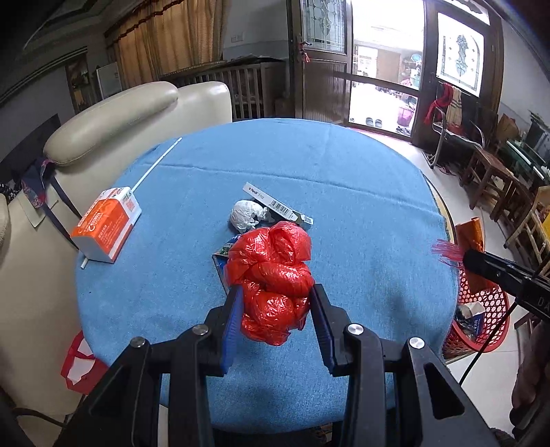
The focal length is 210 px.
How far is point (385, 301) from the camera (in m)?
0.230
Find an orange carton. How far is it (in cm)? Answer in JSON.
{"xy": [100, 235], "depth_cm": 25.2}
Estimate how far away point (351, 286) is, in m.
0.249
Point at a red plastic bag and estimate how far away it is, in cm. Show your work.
Position in the image: (266, 258)
Opposite edges: (258, 228), (289, 330)
Size in the image = √((289 − 258)² + (330 − 228)²) = 107 px
Physical size ≈ 6.5 cm
Depth = focal length × physical size / size in the image = 210 × 6.5 / 107 = 12.8 cm
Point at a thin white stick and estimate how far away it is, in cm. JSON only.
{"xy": [178, 140], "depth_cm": 63.8}
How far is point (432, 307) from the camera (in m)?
0.213
